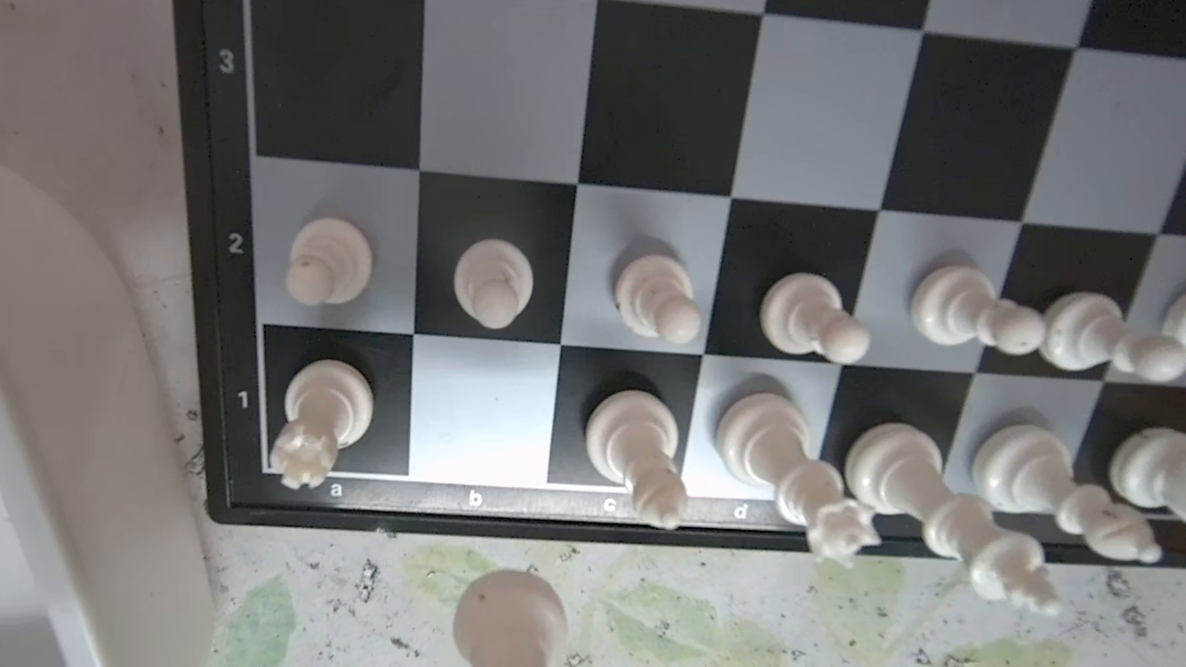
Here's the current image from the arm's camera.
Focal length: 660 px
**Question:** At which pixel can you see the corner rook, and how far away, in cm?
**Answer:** <327, 402>, 13.5 centimetres

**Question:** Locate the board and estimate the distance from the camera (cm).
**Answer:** <195, 209>, 13.2 centimetres

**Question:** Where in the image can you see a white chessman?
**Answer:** <507, 630>

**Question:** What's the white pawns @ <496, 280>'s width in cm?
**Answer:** 1.6

